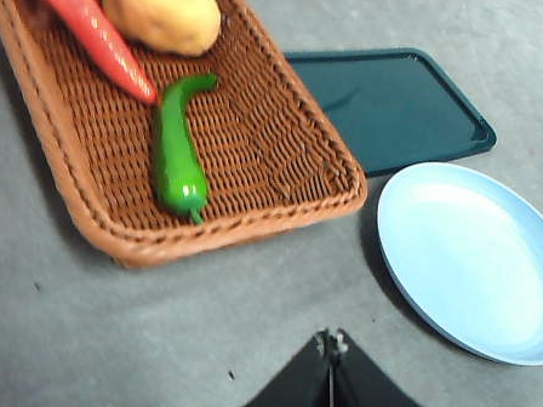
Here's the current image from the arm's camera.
Q: Move the jaws to point at the potato-like fruit at (161, 9): how far each way in centimetres?
A: Left: 13.0 cm, up: 8.7 cm
Q: Sideways distance, fingertips to the pepper at (179, 148) in centimetres?
A: Left: 10.2 cm
Q: Which is in closer range of the fingertips, the wicker basket at (298, 206) or the carrot at (79, 13)?
A: The wicker basket
Q: How far is the pepper at (179, 148) in front of your fingers, counting only the direction they point in centimetres?
A: 25.5 cm
Q: Forward gap along the gripper's pointing direction between gripper tips and the potato-like fruit at (161, 9) in centimetres?
A: 34.3 cm
